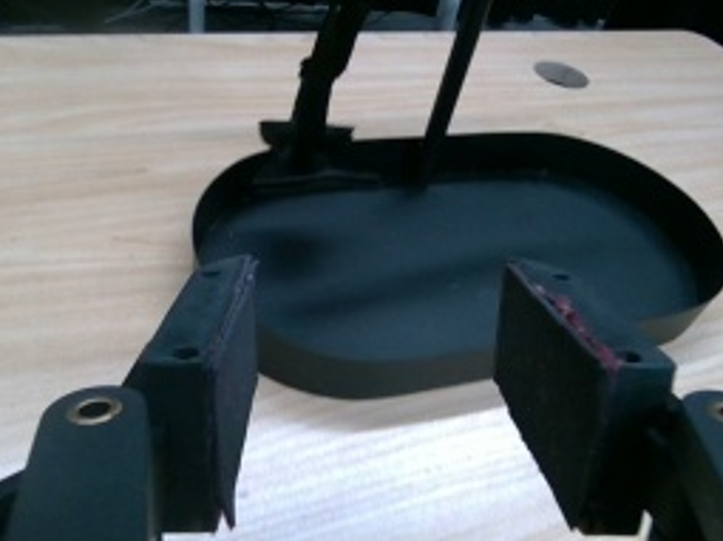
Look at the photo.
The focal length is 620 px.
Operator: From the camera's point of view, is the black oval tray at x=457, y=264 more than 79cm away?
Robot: No.
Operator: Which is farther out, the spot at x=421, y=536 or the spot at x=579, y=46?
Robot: spot at x=579, y=46
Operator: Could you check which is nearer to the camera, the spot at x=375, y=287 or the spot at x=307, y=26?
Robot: spot at x=375, y=287
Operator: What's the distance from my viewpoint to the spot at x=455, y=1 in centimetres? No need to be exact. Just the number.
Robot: 175
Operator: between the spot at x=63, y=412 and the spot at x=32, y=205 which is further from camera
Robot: spot at x=32, y=205
